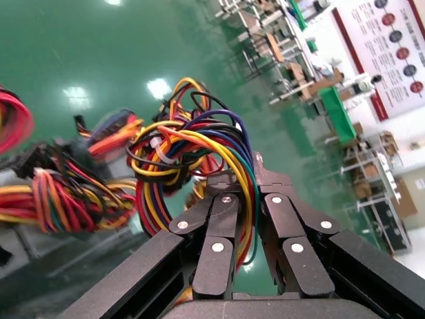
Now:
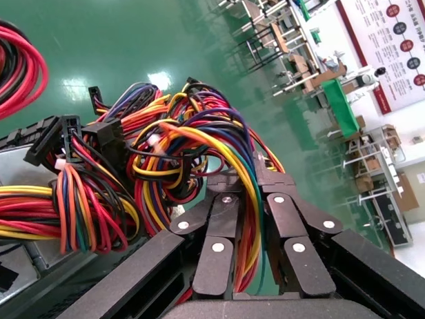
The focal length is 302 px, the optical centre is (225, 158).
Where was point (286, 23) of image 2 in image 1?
[284, 32]
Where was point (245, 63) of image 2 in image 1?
[241, 72]
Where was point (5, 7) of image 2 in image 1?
[8, 23]
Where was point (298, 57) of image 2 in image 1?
[295, 65]
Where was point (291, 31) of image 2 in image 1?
[287, 40]
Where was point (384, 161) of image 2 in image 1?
[382, 167]
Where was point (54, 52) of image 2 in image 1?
[54, 64]
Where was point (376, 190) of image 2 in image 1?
[374, 197]
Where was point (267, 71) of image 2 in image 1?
[264, 79]
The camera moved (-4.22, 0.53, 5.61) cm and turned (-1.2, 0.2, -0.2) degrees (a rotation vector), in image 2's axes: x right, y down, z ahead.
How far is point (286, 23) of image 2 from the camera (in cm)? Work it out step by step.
Same point in image 1: (284, 32)
Lens distortion: small
Corrected for the turn = (284, 32) rotated by (1.2, -0.2, 0.2) degrees = (284, 25)
Shift in x = 284 − 286 = -2 px, too small to triangulate
Depth by eye ≈ 407.4 cm
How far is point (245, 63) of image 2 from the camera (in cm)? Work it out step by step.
Same point in image 1: (241, 72)
Lens distortion: small
Corrected for the turn = (241, 72) rotated by (1.2, -0.2, 0.2) degrees = (240, 65)
Shift in x = 240 − 245 = -5 px, too small to triangulate
Depth by eye ≈ 367.5 cm
